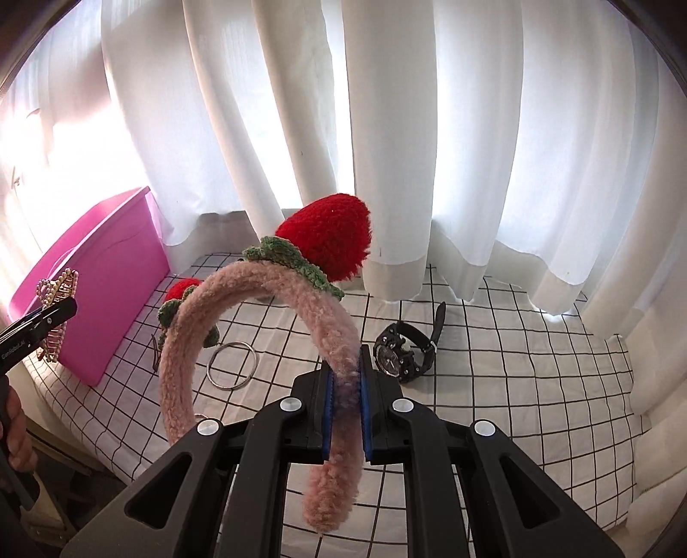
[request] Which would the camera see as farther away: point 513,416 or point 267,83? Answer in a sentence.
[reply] Point 267,83 is further away.
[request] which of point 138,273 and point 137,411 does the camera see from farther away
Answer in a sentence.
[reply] Point 138,273 is further.
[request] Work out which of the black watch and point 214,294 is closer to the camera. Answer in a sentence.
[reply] Point 214,294 is in front.
